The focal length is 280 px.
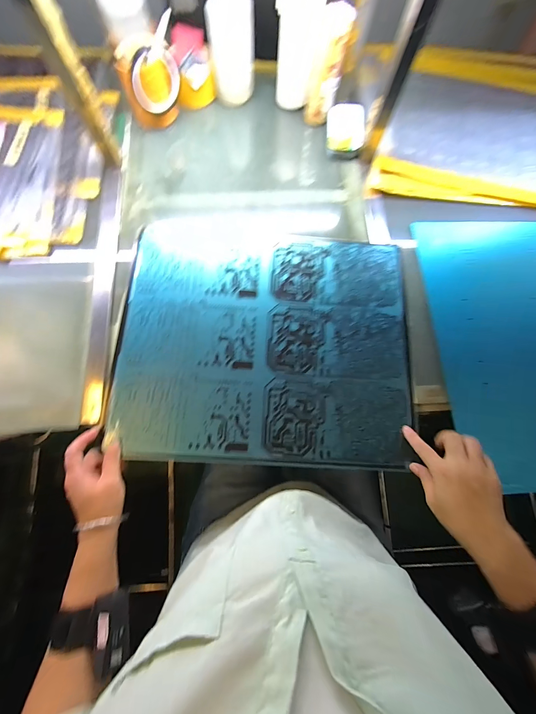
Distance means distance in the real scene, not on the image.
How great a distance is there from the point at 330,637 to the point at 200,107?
843mm

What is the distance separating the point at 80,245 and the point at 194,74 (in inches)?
15.51

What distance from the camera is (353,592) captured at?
238mm

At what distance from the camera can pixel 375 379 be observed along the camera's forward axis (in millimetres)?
469

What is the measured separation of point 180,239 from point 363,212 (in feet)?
1.16

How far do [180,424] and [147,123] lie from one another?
60.2 centimetres

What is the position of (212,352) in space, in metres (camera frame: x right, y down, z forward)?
(-0.092, -0.007, 0.469)

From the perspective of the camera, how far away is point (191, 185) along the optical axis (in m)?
0.56

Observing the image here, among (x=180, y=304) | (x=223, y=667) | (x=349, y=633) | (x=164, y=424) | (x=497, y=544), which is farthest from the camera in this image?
(x=180, y=304)

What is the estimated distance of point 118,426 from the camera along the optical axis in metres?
0.43

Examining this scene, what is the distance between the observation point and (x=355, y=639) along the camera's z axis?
0.21m

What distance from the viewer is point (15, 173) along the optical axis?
53.0 cm

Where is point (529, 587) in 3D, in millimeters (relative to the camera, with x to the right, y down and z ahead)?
(267, 235, 290)

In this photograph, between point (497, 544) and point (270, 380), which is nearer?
point (497, 544)

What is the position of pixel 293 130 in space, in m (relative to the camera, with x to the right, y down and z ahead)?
(0.056, -0.496, 0.622)

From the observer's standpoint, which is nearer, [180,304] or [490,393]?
[180,304]

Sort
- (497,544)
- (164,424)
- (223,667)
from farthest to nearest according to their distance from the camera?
1. (164,424)
2. (497,544)
3. (223,667)

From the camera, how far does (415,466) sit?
16.56 inches

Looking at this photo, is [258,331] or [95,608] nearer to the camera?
[95,608]

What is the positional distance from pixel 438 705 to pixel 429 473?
0.801 ft

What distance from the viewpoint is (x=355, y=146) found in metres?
0.56

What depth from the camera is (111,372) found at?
45.6cm

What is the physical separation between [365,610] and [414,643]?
0.04 m
